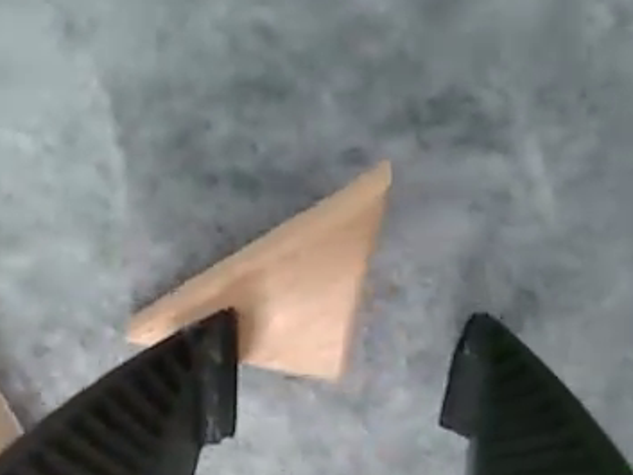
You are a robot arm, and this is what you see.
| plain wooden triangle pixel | (282, 285) |
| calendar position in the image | Can't see any calendar |
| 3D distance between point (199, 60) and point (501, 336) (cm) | 5.8 |
